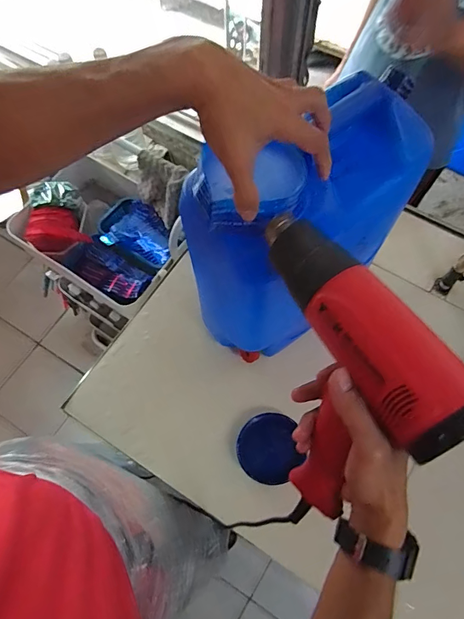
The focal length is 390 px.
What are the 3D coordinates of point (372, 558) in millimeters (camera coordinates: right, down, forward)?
(110, 196, 288)

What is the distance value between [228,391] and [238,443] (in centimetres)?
9.9

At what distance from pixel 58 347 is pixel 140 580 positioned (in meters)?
1.42

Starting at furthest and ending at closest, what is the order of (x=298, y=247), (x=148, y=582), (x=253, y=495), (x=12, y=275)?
(x=12, y=275) → (x=253, y=495) → (x=148, y=582) → (x=298, y=247)

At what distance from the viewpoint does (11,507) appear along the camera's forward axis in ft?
1.01

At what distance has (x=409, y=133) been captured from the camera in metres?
0.48

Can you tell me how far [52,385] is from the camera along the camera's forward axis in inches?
63.39

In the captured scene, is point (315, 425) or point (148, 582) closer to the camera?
point (315, 425)

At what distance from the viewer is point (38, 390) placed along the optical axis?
160.4cm

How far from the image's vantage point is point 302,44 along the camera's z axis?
30.85 inches

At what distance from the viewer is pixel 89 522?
355mm

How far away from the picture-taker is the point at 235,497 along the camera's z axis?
640 mm

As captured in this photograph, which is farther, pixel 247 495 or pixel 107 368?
pixel 107 368

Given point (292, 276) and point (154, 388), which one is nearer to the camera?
point (292, 276)

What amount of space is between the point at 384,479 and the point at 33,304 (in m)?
1.75

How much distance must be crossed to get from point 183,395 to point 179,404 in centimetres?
1.9

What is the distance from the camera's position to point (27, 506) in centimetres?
31.7

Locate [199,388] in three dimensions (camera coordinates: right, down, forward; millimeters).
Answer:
(-61, 154, 737)

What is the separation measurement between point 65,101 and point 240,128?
0.418 ft

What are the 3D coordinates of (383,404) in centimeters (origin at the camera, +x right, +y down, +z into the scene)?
(10.7, 6.9, 27.2)

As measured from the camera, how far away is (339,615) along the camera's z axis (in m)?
0.29

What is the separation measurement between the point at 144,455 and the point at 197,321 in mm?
275

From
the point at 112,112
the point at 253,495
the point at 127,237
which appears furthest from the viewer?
the point at 127,237
